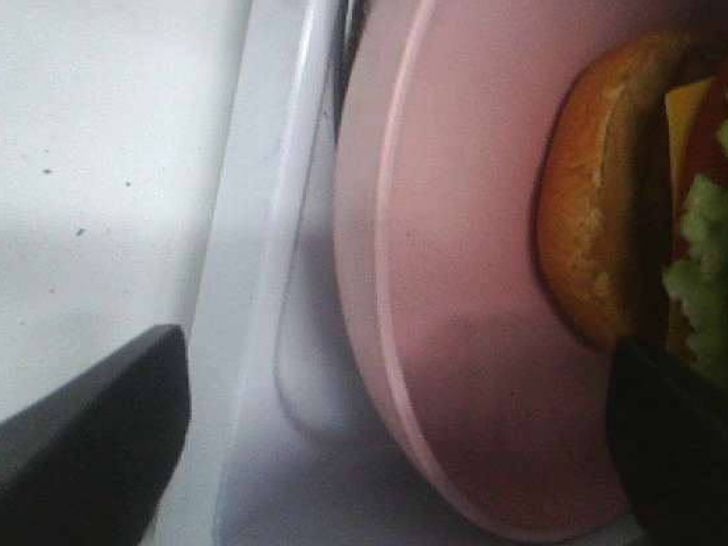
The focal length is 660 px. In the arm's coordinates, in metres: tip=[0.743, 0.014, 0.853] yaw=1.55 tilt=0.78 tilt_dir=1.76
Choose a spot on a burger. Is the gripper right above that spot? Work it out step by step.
Burger: at (681, 205)
Where the gripper would land: (372, 361)
Error right in the image ≈ 0.095 m
Error up in the image ≈ 0.019 m
Image right, in the arm's axes = (cos(yaw), sin(yaw)) = (cos(1.55), sin(1.55)) = (0.021, 1.000)
Image up, in the arm's axes = (-sin(yaw), cos(yaw)) = (-1.000, 0.021)
Move = error right × image right + error up × image up = 0.095 × (0.021, 1.000) + 0.019 × (-1.000, 0.021) = (-0.017, 0.095) m
Goal = tip + move = (0.743, 0.014) + (-0.017, 0.095) = (0.726, 0.109) m
Length of the move = √((-0.017)² + 0.095²) = 0.097 m
Lined up (within 0.02 m)? 0.097 ≥ 0.02, so no
